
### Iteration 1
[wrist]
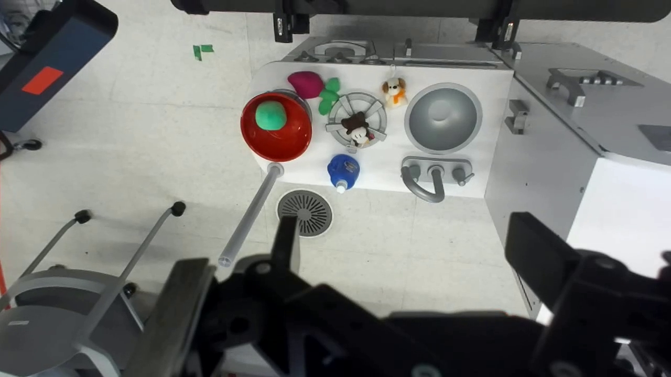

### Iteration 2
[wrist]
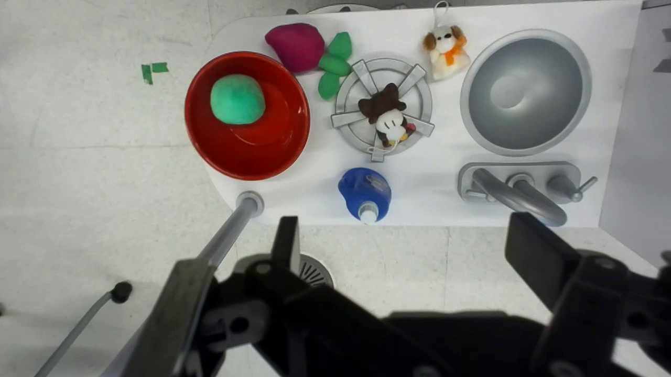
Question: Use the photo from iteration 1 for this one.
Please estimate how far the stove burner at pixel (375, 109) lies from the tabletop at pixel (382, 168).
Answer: It's about 155 mm.

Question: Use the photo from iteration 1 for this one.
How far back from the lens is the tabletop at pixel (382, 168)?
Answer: 931 mm or so.

